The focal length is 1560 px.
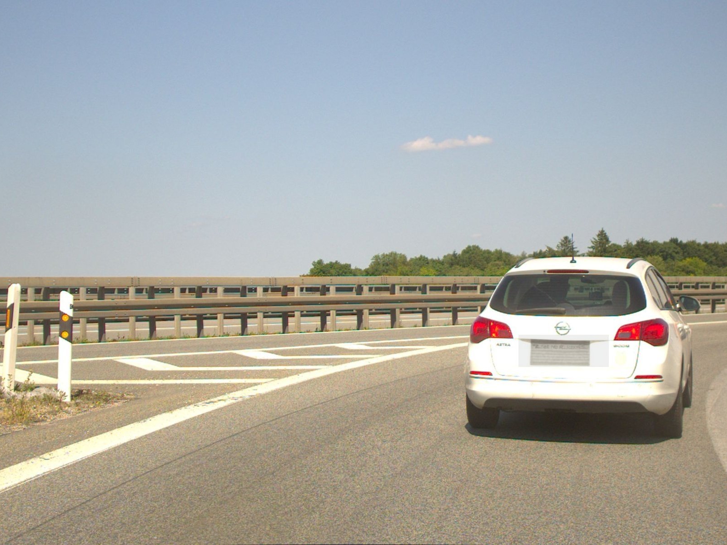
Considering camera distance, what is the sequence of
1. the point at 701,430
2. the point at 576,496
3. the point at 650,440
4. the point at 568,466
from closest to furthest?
the point at 576,496, the point at 568,466, the point at 650,440, the point at 701,430

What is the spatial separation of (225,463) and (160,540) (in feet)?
9.67

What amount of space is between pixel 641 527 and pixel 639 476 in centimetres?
245

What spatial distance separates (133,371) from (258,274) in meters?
12.3

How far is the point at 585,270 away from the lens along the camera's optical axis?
1222cm

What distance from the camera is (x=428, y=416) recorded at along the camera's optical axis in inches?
563

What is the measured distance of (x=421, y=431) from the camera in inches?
515

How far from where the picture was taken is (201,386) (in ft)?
55.1

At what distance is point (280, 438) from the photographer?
40.6ft

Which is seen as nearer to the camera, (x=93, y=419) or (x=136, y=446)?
(x=136, y=446)

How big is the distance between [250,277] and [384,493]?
2121cm

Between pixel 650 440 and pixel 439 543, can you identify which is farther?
pixel 650 440

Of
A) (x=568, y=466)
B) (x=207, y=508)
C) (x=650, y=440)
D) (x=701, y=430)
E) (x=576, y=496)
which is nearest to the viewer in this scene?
(x=207, y=508)

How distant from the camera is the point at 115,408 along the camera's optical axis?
14.5 m

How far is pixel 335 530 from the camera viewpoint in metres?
8.53

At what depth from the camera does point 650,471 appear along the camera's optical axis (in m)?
11.2

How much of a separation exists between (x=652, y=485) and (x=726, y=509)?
3.10 ft

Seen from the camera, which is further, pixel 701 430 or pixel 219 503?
pixel 701 430

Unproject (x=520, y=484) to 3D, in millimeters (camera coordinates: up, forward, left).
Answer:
(-1390, 10292, -1037)

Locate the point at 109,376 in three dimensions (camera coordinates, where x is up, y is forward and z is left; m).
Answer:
(-1.19, 17.86, 2.92)

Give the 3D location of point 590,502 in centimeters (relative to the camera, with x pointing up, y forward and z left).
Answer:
(-140, 958, -139)

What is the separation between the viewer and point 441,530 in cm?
864

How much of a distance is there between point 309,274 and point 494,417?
811 inches
